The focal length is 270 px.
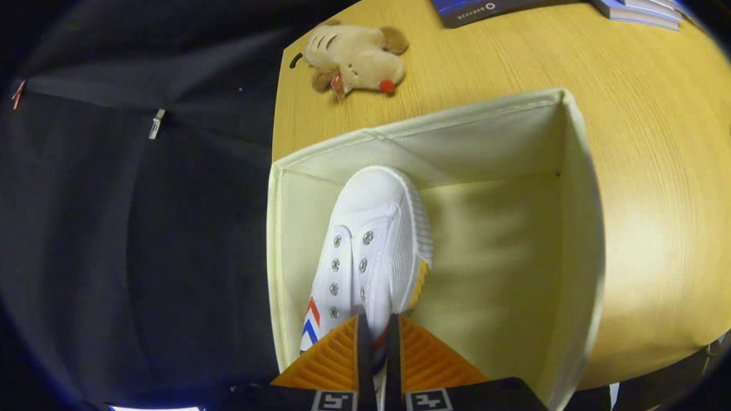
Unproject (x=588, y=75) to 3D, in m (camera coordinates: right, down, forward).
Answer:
(0.239, -0.167, 0.186)

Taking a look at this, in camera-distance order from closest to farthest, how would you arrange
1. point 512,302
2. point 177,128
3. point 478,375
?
point 478,375 → point 512,302 → point 177,128

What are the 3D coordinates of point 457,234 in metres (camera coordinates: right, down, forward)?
(0.098, 0.036, 0.276)

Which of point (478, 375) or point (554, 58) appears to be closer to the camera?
point (478, 375)

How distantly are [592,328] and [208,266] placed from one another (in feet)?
2.946

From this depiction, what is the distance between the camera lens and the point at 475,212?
0.265 meters

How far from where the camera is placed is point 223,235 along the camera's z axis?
790 millimetres

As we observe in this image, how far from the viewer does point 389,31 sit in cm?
33.4

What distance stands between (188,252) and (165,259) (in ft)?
0.281

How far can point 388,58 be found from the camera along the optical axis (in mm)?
319

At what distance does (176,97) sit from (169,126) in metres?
0.118

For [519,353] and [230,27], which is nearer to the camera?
[519,353]

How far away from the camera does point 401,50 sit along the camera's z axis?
1.117 feet

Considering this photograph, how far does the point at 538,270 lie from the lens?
0.217 meters

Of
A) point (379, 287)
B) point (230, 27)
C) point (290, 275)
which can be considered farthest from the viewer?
point (230, 27)

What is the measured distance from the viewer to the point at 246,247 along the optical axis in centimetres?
83.3

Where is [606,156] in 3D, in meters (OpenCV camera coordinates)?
(0.232, -0.057, 0.181)

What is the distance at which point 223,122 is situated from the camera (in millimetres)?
872

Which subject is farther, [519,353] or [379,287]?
[519,353]

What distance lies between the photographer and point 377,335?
0.416 ft

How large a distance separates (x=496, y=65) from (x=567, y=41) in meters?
0.109

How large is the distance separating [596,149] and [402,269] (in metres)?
0.235

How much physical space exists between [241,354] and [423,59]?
1.017 metres
